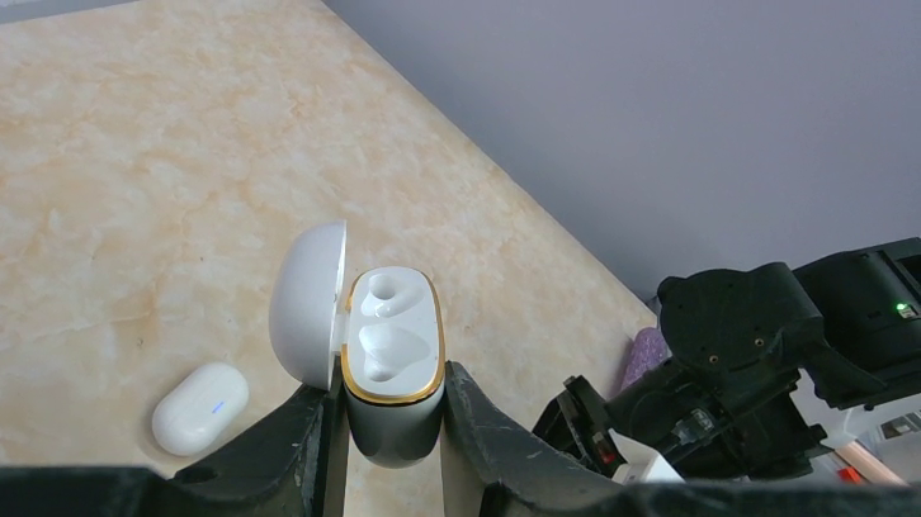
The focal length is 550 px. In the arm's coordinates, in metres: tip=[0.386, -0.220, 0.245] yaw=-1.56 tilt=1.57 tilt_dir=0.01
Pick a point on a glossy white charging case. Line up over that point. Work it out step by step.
Glossy white charging case: pixel (381, 335)
Where the gripper would land: (392, 375)
Offset right in the picture ≈ -0.017 m
Offset up in the picture ≈ -0.008 m (as if seen from straight overhead; perspective puts the point's pixel above the landing spot)
Picture right, in the arm's axes = (cos(yaw), sin(yaw)) = (cos(-1.56), sin(-1.56)) = (0.011, -1.000)
Picture up, in the arm's axes = (-sin(yaw), cos(yaw)) = (1.000, 0.011)
Move = offset right × picture right + offset up × picture up = -0.017 × (0.011, -1.000) + (-0.008) × (1.000, 0.011) = (-0.008, 0.017) m
Goal = tip + move = (0.386, -0.220) + (-0.008, 0.017) = (0.378, -0.203) m
Distance to move = √((-0.008)² + 0.017²) = 0.019 m
Lined up before the move (within 0.02 m)? 0.019 < 0.02, so yes
